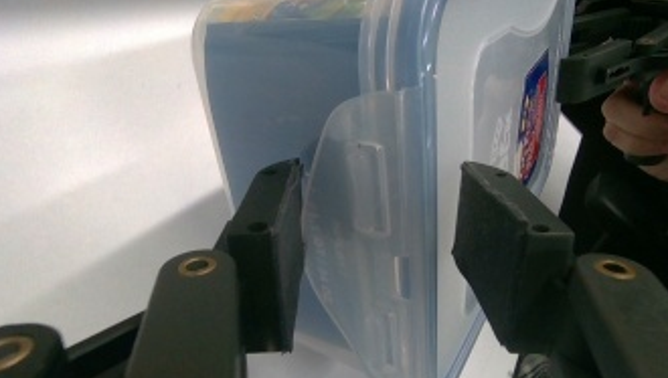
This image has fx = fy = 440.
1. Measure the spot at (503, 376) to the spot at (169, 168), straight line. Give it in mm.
195 mm.
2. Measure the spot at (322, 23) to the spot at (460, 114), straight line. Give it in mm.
58 mm.
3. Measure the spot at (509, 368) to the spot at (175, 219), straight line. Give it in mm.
189 mm.
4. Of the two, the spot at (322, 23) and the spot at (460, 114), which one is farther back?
The spot at (460, 114).
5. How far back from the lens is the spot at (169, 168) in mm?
180 mm.
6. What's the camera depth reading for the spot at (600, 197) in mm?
386 mm.
